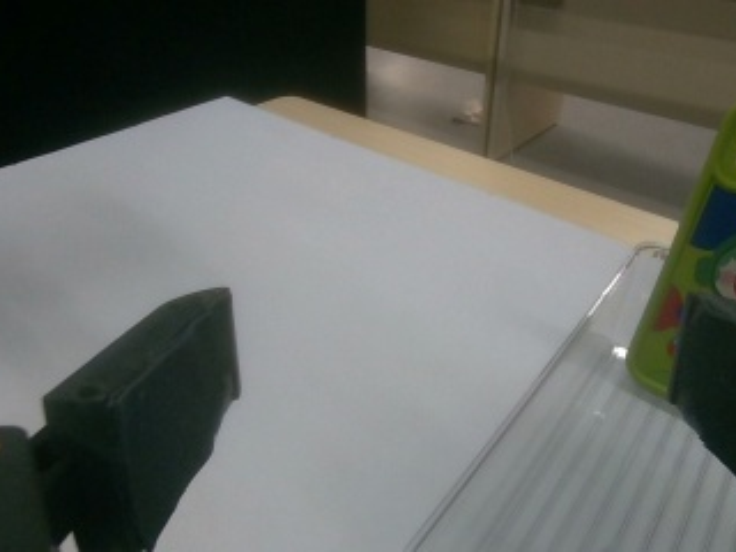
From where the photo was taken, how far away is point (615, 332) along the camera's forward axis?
0.301m

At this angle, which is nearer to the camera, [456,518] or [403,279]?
[456,518]

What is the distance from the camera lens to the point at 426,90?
257.9cm

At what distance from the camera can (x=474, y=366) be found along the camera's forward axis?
28.7 centimetres

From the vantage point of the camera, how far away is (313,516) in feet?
0.740

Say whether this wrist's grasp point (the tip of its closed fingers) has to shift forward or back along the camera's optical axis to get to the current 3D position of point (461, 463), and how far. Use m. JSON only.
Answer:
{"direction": "forward", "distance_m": 0.130}

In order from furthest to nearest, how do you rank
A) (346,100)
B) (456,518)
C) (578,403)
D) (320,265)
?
(346,100) → (320,265) → (578,403) → (456,518)

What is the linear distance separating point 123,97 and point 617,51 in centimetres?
133.2

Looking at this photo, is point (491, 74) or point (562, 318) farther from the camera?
point (491, 74)

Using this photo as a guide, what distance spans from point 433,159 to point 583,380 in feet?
1.082

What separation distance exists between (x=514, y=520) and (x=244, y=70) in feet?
4.296

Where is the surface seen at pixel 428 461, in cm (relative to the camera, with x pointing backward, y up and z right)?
(-24.3, -9.1, 3.0)

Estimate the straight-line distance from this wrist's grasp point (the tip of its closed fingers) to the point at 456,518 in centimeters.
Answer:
15.0

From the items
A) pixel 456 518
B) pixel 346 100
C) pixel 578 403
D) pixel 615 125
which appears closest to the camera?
pixel 456 518

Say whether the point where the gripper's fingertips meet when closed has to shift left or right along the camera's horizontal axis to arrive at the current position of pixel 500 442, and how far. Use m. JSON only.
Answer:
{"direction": "right", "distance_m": 0.049}

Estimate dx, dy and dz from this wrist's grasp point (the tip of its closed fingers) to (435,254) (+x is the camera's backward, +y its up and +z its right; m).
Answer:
(-0.263, 0.023, 0.034)

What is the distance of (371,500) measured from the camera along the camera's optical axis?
9.02 inches

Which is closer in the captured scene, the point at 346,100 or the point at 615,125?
the point at 346,100

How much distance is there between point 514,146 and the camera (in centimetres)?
198.2

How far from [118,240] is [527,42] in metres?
1.562

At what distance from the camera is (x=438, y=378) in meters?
0.282

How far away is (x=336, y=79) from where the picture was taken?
148.8 centimetres

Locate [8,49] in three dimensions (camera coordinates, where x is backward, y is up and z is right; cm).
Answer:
(-92.4, 39.7, -62.8)

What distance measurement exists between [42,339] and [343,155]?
30.5 cm

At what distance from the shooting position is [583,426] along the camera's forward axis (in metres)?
0.248

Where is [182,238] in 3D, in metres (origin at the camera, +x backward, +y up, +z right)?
(-0.407, 0.030, -0.145)

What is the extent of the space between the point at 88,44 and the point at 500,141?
4.500 ft
